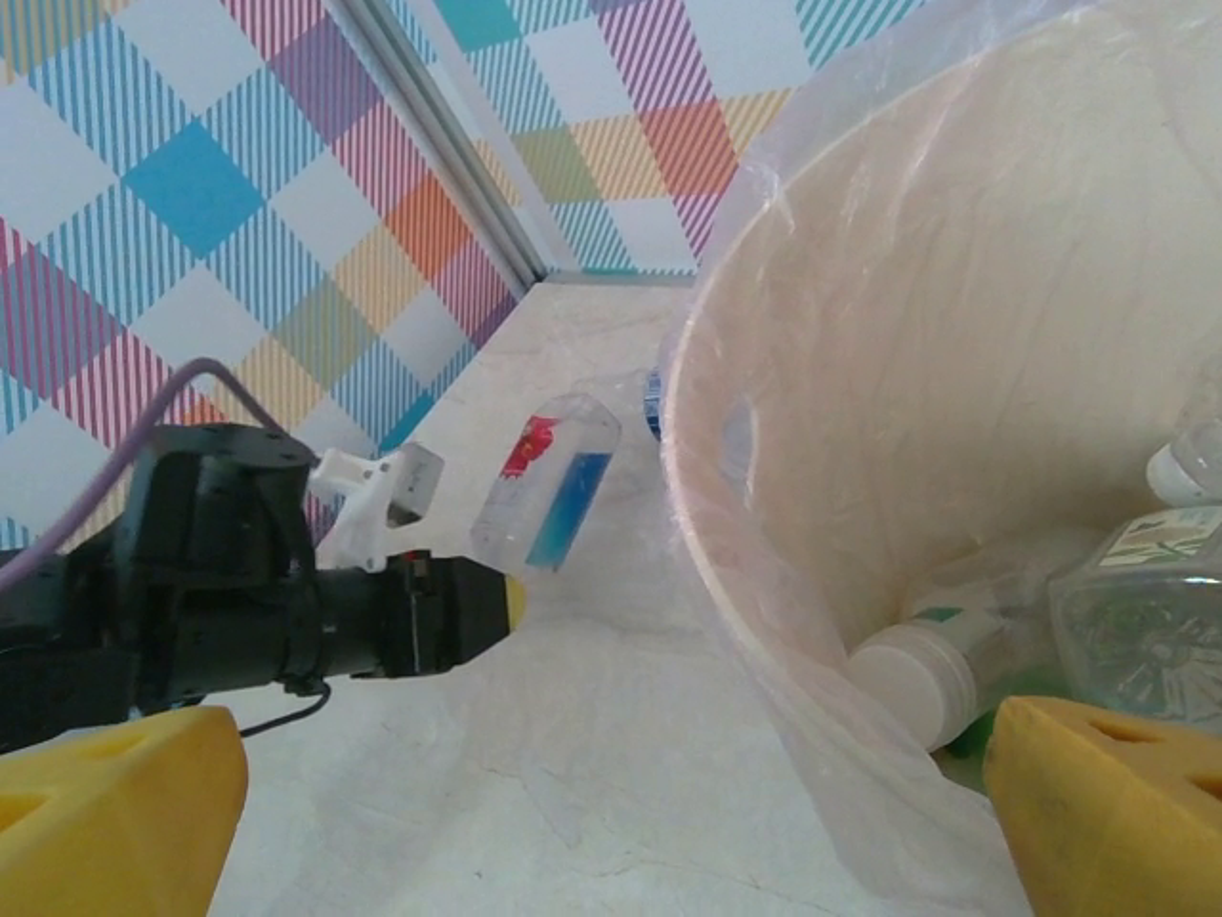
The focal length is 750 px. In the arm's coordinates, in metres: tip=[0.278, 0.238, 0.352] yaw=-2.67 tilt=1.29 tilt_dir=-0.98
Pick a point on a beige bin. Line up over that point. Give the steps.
Beige bin: pixel (858, 438)
Going straight down, the gripper lands: below the picture
Gap right in the picture ≈ 0.046 m
Gap up in the picture ≈ 0.172 m
Picture right, in the arm's axes = (cos(yaw), sin(yaw)) = (cos(-2.67), sin(-2.67)) = (-0.891, -0.454)
Picture up, in the arm's axes = (-sin(yaw), cos(yaw)) = (0.454, -0.891)
Move = gap right × picture right + gap up × picture up = 0.046 × (-0.891, -0.454) + 0.172 × (0.454, -0.891) = (0.037, -0.174) m
Goal = tip + move = (0.278, 0.238) + (0.037, -0.174) = (0.315, 0.064) m
Length of the move = √(0.037² + (-0.174)²) = 0.178 m
Lined up before the move (within 0.02 m)? 0.178 ≥ 0.02, so no
